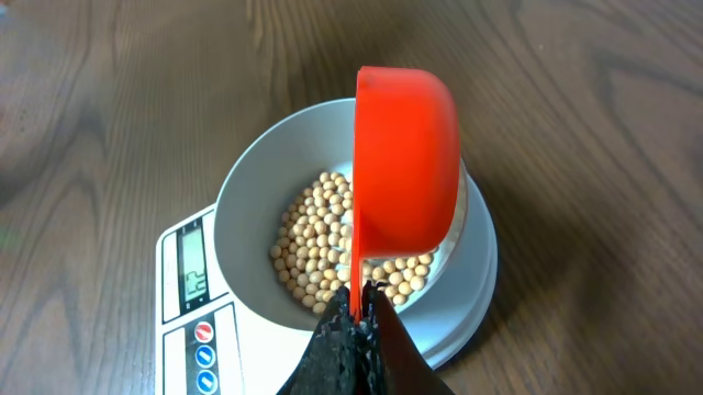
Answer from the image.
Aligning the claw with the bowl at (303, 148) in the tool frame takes twenty-six millimetres to the left and ten millimetres up.
